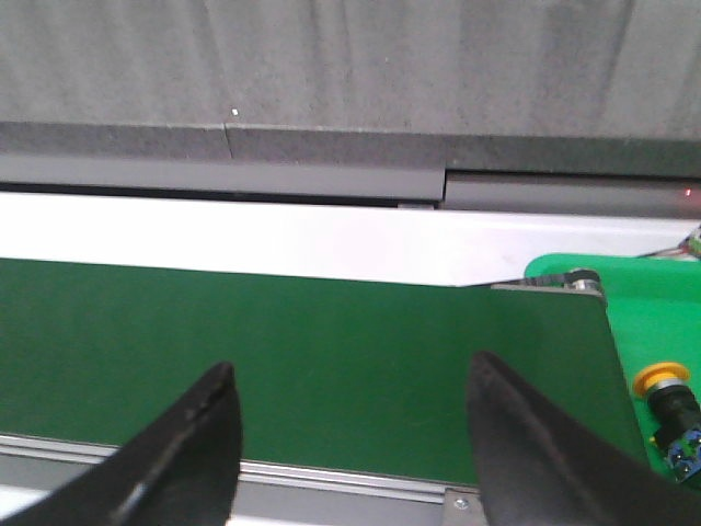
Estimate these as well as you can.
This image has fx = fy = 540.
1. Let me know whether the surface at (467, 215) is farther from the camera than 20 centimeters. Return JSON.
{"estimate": true}
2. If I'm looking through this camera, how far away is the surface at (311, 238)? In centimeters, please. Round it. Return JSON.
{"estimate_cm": 55}
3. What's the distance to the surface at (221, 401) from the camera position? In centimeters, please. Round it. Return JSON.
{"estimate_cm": 10}
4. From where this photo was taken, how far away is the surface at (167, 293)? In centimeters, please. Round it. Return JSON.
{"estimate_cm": 40}
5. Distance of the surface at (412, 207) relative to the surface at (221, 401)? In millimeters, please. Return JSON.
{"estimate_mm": 499}
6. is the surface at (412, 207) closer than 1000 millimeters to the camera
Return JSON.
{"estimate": true}
